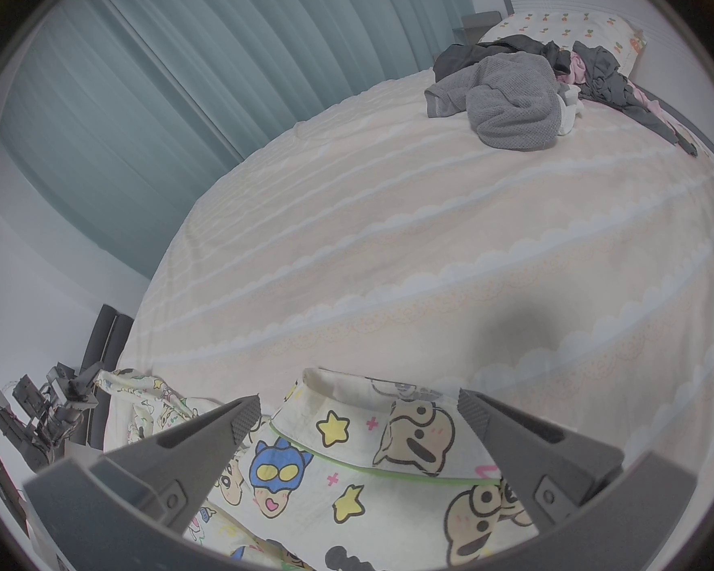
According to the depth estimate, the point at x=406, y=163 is 25.4 centimetres from the camera.
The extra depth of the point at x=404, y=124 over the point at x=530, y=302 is 20.3 centimetres.
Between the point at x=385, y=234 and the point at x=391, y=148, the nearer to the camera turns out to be the point at x=385, y=234.
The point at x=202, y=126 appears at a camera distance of 87.5 centimetres.
